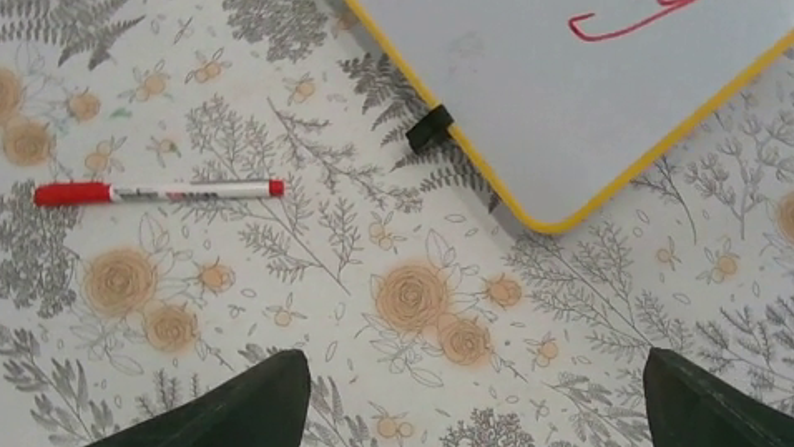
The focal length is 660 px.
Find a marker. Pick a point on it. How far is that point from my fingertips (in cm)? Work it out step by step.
Where the fingertips would meet: pixel (476, 364), depth: about 14.9 cm
Marker: pixel (73, 193), depth: about 38.2 cm
Ahead = object depth - fingertip depth = 38.2 - 14.9 = 23.3 cm
Right of the fingertips: about -24.0 cm
Down from the fingertips: about -7.0 cm
Straight-line distance = sqrt(ahead^2 + right^2 + down^2) = sqrt(23.3^2 + (-24.0)^2 + (-7.0)^2) = 34.2 cm
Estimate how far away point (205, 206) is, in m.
0.397
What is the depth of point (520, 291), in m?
0.405
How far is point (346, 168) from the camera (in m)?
0.411
